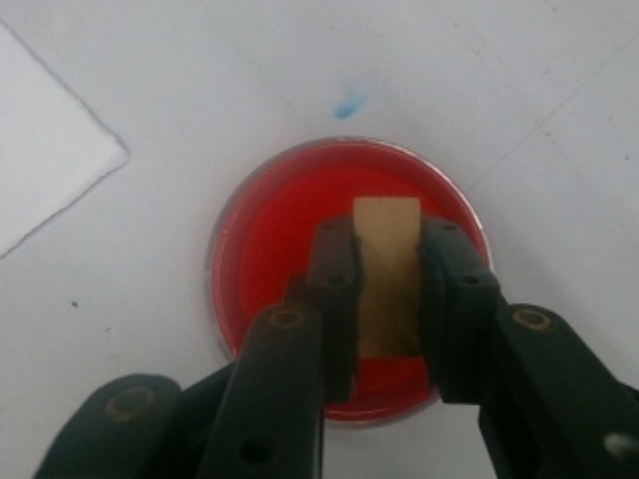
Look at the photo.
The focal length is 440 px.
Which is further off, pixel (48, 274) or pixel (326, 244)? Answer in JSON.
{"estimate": "pixel (48, 274)"}
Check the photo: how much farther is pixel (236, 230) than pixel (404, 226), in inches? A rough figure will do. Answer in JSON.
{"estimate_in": 1}
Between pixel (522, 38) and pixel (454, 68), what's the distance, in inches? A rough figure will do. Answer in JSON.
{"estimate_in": 1}
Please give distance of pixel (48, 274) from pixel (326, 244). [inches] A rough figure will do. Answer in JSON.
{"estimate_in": 4}
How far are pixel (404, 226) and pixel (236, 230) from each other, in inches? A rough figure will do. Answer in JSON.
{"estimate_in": 2}
